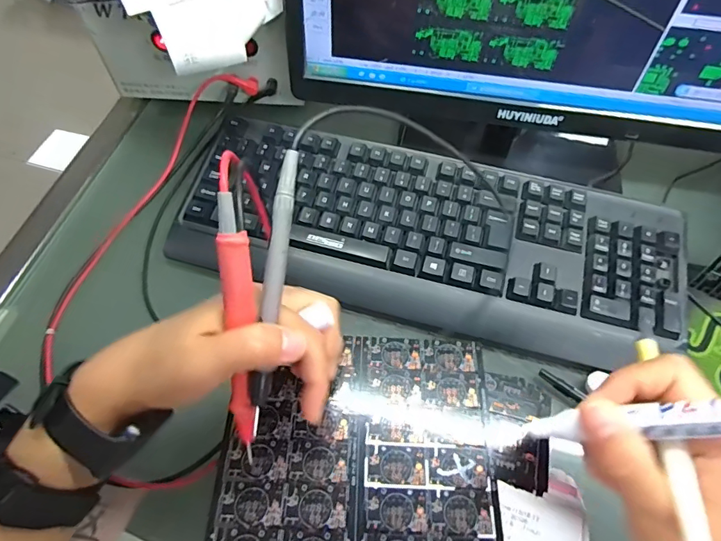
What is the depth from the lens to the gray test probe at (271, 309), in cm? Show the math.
Edge pixels: (291, 148), (253, 434)
Physical size across the view: about 14.6 cm
Apparent size = sqrt((291 - 253)^2 + (434 - 148)^2) = 289 px
Focal length: about 450 px
Depth = focal length * physical size / apparent size = 450 * 14.6 / 289 = 22.7 cm
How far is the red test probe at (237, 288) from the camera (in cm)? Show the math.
Edge pixels: (223, 154), (251, 463)
Physical size across the view: about 15.5 cm
Apparent size = sqrt((251 - 223)^2 + (463 - 154)^2) = 310 px
Depth = focal length * physical size / apparent size = 450 * 15.5 / 310 = 22.5 cm
